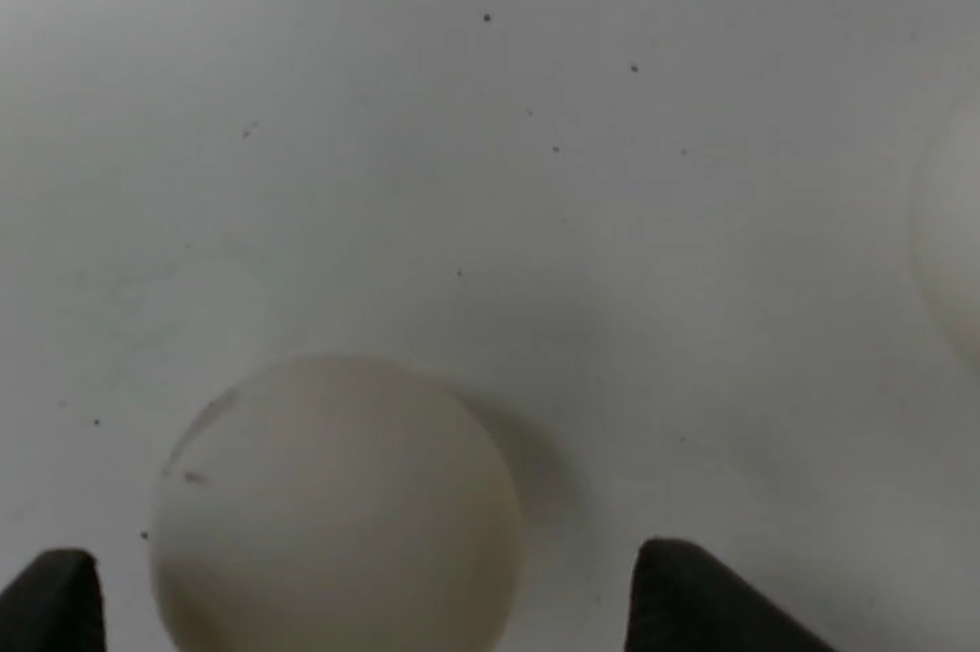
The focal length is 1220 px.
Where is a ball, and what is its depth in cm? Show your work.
Pixel: (339, 515)
Opposite edges: (153, 532), (520, 560)
Span in the image = √((520 − 153)² + (560 − 532)²) = 368 px
Real span ≈ 3.9 cm
Distance = focal length × real span / span in the image = 1220 × 3.9 / 368 = 12.9 cm
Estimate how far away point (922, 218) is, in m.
0.14
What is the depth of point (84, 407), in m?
0.16
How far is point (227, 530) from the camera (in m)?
0.12
